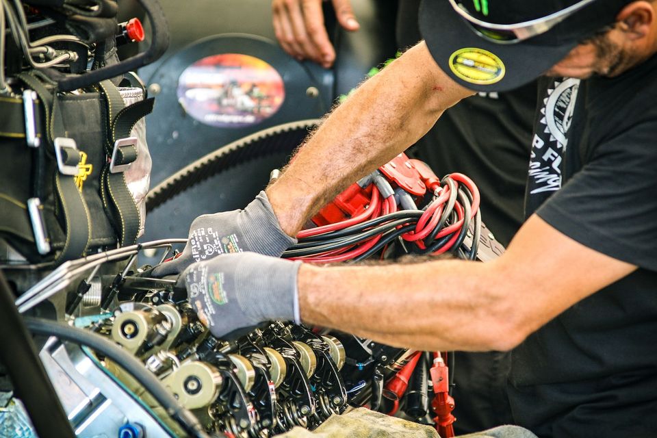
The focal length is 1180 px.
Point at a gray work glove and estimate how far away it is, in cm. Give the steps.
Position in the image: (231, 236)
Endpoints: (153, 269), (278, 221)
Apparent size = sqrt((278 - 153)^2 + (269 - 221)^2) = 134 px
Real size ≈ 19.4 cm
Distance = focal length * real size / apparent size = 1180 * 19.4 / 134 = 170.8 cm
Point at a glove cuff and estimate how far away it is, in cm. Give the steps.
Position in the image: (272, 290)
Endpoints: (265, 320), (278, 259)
Apparent size = sqrt((278 - 265)^2 + (320 - 259)^2) = 62 px
Real size ≈ 7.8 cm
Distance = focal length * real size / apparent size = 1180 * 7.8 / 62 = 148.5 cm
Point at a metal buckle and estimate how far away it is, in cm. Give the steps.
Position in the image: (30, 118)
Endpoints: (27, 89), (33, 147)
Apparent size = sqrt((33 - 27)^2 + (147 - 89)^2) = 58 px
Real size ≈ 7.1 cm
Distance = focal length * real size / apparent size = 1180 * 7.1 / 58 = 144.4 cm
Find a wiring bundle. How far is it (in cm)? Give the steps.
Position in the image: (395, 217)
Endpoints: (284, 252), (478, 199)
Apparent size = sqrt((478 - 284)^2 + (252 - 199)^2) = 201 px
Real size ≈ 30.4 cm
Distance = focal length * real size / apparent size = 1180 * 30.4 / 201 = 178.5 cm
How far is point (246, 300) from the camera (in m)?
1.462
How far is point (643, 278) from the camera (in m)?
1.526
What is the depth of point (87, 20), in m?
1.552
